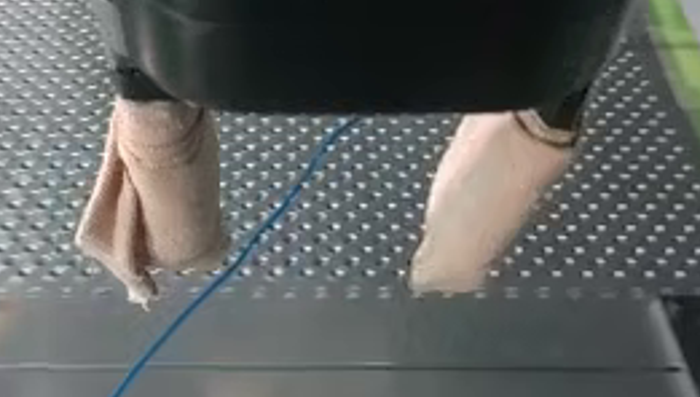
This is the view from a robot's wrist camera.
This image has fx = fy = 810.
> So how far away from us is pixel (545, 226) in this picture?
566 mm.
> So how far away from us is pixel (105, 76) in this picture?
650 mm.
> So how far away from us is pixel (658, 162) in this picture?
620 mm.
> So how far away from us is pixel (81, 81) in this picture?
644 mm.
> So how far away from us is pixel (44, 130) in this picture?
599 mm.
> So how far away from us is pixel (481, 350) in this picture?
490 mm.
